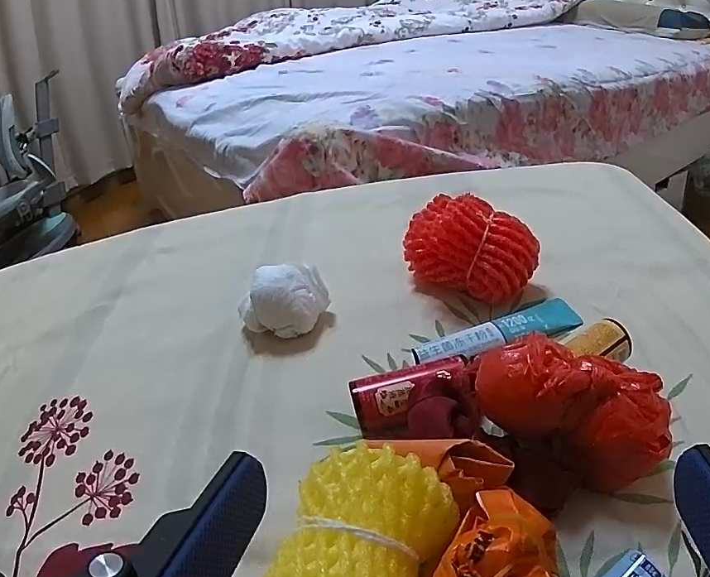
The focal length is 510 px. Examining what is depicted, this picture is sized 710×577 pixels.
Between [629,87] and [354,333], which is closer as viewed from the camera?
[354,333]

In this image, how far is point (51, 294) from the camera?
1.299 feet

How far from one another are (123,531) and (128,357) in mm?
129

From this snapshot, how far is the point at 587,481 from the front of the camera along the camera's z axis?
16.9 centimetres

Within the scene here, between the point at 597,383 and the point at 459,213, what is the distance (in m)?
0.134

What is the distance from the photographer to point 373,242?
36.5 cm

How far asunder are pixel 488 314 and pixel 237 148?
1.939 ft

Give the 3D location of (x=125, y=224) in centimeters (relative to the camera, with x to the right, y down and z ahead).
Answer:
(-108.4, -29.9, 219.1)

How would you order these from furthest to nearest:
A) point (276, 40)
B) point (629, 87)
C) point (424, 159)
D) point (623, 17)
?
point (623, 17) > point (276, 40) > point (629, 87) > point (424, 159)

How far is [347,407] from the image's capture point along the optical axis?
0.780ft

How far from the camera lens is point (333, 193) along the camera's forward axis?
0.446m

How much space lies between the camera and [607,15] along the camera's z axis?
5.374ft

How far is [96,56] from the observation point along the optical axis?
90.49 inches

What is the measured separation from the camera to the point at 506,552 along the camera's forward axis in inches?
4.95

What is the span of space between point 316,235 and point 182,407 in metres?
0.176

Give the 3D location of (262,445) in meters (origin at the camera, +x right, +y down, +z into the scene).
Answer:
(-0.045, 0.072, 0.227)

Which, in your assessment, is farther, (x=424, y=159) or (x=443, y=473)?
(x=424, y=159)

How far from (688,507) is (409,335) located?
7.70 inches

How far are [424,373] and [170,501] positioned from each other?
0.131 m

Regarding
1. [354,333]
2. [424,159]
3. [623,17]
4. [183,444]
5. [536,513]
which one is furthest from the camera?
[623,17]

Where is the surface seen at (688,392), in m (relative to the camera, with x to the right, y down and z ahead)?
(0.155, 0.049, 0.199)

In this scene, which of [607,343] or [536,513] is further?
[607,343]

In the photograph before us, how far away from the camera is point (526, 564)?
0.423ft
